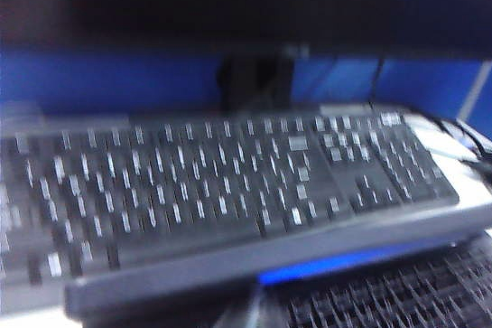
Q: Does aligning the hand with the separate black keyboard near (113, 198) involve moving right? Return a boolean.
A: False
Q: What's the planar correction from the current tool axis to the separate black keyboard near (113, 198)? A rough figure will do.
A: Left: 14cm; down: 13cm
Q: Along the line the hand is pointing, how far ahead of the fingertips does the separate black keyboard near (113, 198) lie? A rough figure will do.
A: About 19cm
